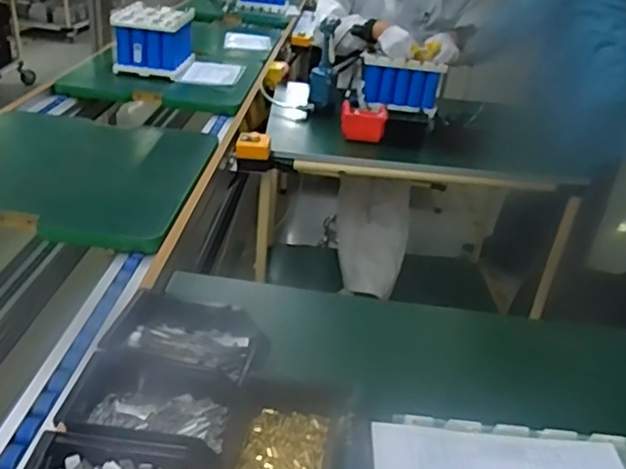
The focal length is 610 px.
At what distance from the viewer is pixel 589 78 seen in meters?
1.93

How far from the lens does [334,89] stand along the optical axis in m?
1.70

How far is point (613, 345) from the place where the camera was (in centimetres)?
89.4

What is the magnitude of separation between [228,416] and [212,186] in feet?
2.00

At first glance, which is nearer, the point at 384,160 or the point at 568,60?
the point at 384,160

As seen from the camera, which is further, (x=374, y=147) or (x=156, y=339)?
(x=374, y=147)

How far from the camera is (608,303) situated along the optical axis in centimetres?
195.4

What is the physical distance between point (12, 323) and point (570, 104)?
1.73 m

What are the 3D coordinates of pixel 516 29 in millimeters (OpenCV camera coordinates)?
(646, -654, 1946)

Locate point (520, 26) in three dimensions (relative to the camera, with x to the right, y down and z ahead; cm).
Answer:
(65.8, -66.3, 194.3)

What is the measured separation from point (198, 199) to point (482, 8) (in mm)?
1293

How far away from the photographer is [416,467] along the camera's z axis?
0.48 metres

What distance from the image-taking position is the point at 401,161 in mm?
1524

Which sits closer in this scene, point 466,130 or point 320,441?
point 320,441

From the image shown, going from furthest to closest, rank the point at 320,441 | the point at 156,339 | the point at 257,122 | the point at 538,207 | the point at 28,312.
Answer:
the point at 538,207 > the point at 257,122 > the point at 28,312 > the point at 156,339 > the point at 320,441

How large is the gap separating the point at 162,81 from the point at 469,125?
82.5 cm

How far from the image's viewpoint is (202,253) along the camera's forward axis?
1680 mm

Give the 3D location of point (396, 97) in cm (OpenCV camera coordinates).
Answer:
(23.7, -38.8, 173.2)

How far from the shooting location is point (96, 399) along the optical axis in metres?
0.67

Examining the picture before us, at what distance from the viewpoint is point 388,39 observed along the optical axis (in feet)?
5.54

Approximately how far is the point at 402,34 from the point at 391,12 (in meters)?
0.31

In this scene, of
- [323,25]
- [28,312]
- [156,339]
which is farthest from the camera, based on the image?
[323,25]

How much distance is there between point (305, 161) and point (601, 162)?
1.08 meters
